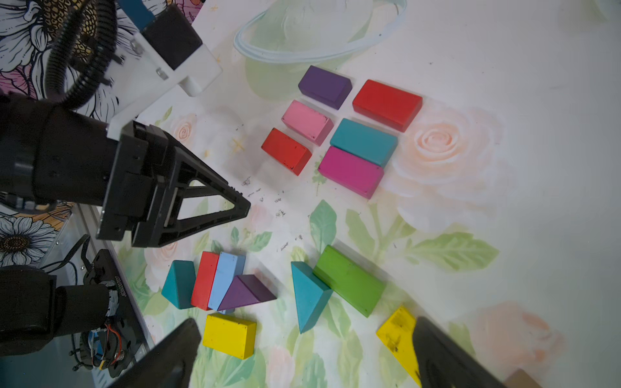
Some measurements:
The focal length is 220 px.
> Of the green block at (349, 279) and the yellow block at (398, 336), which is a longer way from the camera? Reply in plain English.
Of the green block at (349, 279) and the yellow block at (398, 336), the one with the larger depth is the green block.
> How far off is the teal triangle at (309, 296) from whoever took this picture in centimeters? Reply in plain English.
The depth of the teal triangle at (309, 296) is 18.8 cm.
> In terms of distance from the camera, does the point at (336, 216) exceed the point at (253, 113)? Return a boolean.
False
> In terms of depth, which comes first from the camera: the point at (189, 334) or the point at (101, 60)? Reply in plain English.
Depth-wise, of the point at (189, 334) and the point at (101, 60), the nearer is the point at (189, 334).
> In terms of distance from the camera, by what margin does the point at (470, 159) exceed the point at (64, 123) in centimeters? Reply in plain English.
Relative to the camera, the point at (470, 159) is deeper than the point at (64, 123) by 4.6 cm.
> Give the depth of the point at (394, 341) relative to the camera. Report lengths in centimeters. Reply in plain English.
The point at (394, 341) appears at a camera distance of 16.6 cm.
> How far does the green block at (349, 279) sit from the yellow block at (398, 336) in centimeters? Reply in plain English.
The straight-line distance between the yellow block at (398, 336) and the green block at (349, 279) is 5.2 cm.
